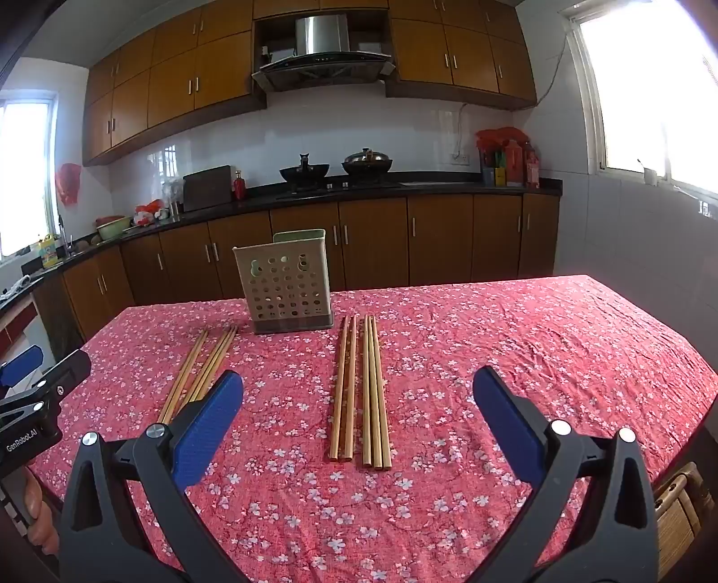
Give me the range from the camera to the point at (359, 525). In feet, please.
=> Around 0.5 feet.
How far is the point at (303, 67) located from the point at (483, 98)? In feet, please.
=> About 4.2 feet.
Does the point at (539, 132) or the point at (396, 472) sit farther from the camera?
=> The point at (539, 132).
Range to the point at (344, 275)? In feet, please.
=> About 5.2 feet from the camera.
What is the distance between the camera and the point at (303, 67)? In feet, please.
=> I'd say 4.0 feet.
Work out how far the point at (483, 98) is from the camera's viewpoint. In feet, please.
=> Its depth is about 5.0 feet.
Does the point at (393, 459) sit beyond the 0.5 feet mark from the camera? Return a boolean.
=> True
